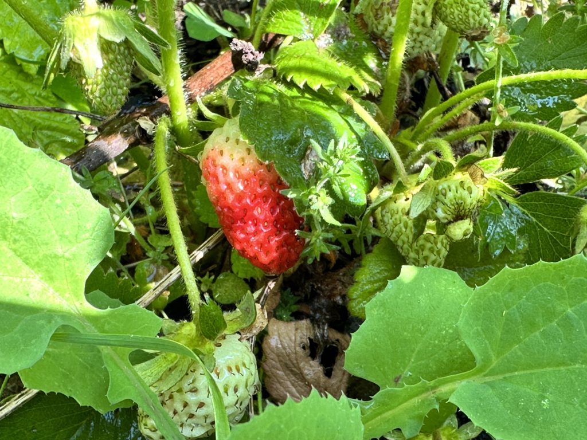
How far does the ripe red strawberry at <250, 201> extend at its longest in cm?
approximately 3.9 centimetres
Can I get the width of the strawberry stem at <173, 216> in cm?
approximately 0.3 centimetres
